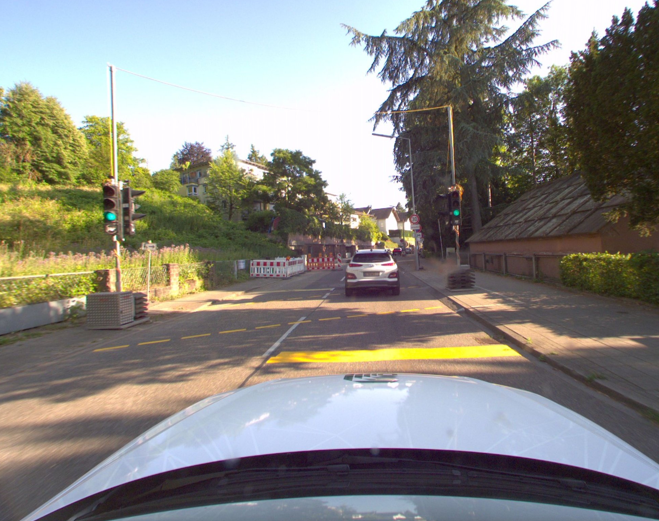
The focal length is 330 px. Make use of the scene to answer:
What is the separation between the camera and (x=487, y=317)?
21.0 feet

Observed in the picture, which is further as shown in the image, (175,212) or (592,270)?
(175,212)

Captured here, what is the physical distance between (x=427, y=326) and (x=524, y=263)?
429 inches

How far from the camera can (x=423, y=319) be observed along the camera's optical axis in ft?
22.9

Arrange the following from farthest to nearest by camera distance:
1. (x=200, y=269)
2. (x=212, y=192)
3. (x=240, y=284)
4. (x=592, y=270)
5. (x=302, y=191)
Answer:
(x=212, y=192)
(x=302, y=191)
(x=240, y=284)
(x=200, y=269)
(x=592, y=270)

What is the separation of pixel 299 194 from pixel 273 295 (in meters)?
30.7

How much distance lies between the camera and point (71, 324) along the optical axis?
8835 mm

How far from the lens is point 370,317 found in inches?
295

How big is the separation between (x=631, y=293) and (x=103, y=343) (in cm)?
1106

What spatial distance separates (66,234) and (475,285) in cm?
2252

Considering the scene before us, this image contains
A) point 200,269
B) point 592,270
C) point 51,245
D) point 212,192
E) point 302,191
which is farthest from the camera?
point 212,192

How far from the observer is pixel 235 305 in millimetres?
10601

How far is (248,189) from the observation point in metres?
43.5

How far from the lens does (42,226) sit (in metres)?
19.9

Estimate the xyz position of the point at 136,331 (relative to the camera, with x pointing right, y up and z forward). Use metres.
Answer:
(-4.26, -1.56, 7.96)

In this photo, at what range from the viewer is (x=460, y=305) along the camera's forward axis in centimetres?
794

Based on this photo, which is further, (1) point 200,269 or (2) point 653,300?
(1) point 200,269

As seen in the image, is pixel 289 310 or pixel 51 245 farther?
pixel 51 245

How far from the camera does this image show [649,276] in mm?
6061

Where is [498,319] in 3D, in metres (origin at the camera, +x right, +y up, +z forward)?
(3.35, -1.14, 6.19)

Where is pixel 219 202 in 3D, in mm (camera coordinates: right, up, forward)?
(-15771, 8376, 49648)

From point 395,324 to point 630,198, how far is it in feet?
18.9

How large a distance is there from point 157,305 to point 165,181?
135ft
